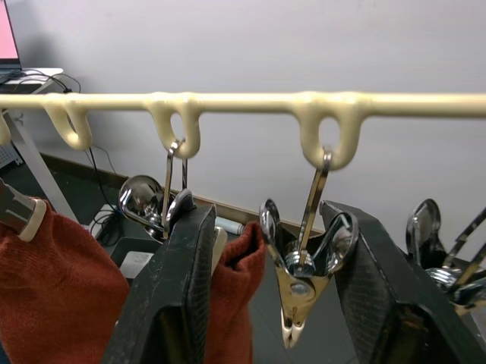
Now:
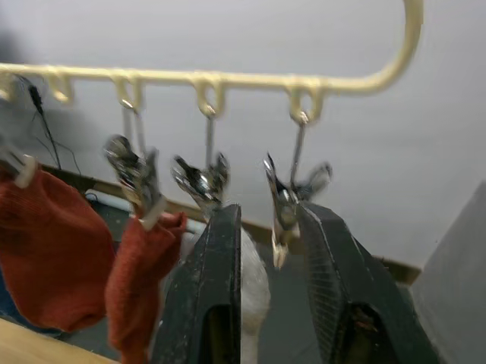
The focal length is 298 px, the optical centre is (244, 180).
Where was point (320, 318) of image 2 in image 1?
on the gripper
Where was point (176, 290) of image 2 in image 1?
on the gripper
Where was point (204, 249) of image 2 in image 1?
on the gripper
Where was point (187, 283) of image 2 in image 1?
on the gripper
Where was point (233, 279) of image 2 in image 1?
on the gripper
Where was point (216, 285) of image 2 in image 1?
on the gripper
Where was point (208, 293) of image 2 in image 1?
on the gripper
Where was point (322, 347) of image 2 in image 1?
on the gripper
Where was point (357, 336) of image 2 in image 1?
on the gripper
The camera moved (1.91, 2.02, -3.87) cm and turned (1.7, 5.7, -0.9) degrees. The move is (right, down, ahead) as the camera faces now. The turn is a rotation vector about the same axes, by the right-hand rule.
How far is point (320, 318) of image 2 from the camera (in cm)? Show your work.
Same point in image 1: it moves with the camera, so can't triangulate
Estimated depth ~ 7.2 cm
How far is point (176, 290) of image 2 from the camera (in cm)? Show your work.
Same point in image 1: it moves with the camera, so can't triangulate
Estimated depth ~ 6.5 cm
